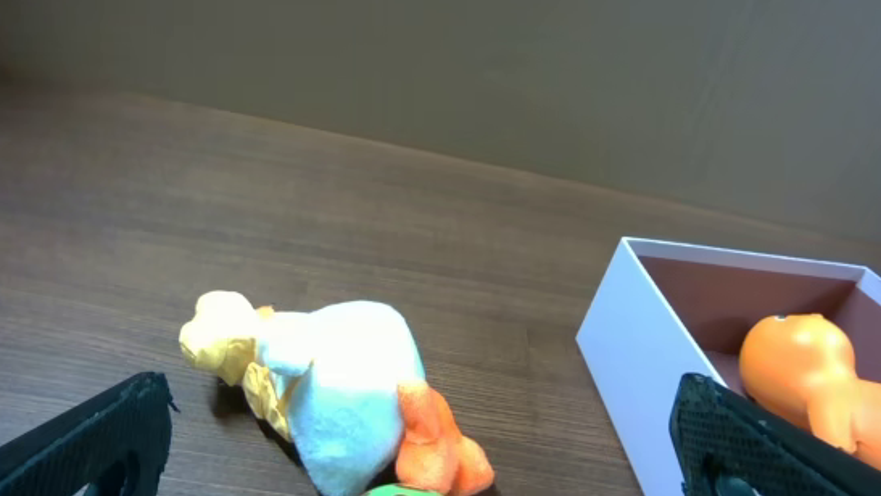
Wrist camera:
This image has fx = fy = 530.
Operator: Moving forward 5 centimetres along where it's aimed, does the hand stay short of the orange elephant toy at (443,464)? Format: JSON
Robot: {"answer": true}
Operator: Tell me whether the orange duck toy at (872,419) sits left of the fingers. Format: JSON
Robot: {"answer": false}
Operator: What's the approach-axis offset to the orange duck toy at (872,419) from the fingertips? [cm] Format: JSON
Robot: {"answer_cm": 13.5}
